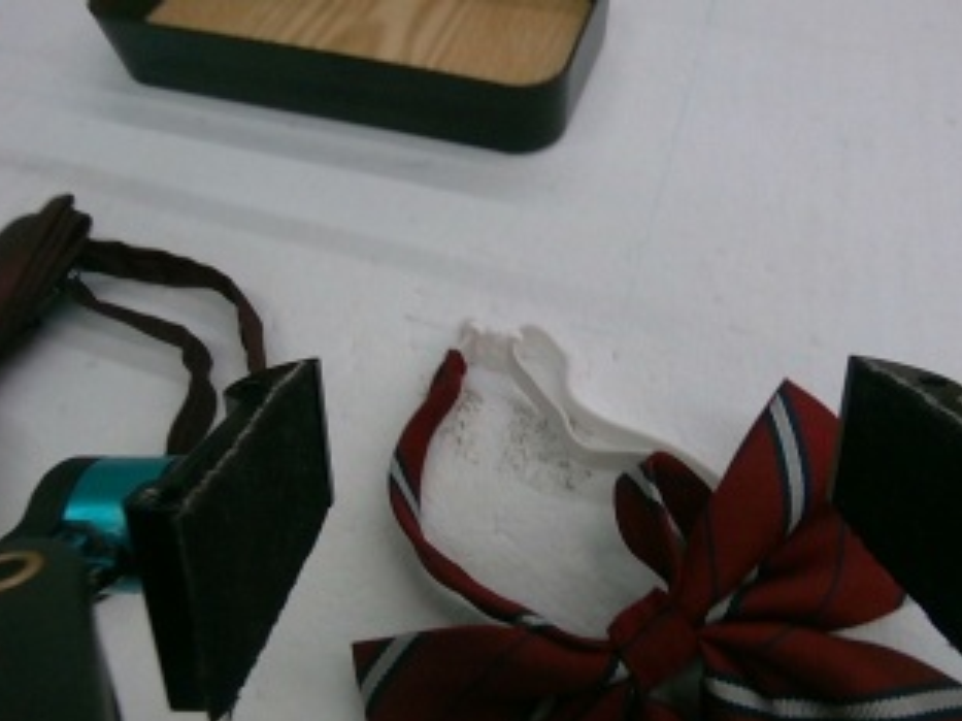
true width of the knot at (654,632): 1.6 centimeters.
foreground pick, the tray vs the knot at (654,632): The knot.
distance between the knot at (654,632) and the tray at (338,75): 21.6 centimeters.
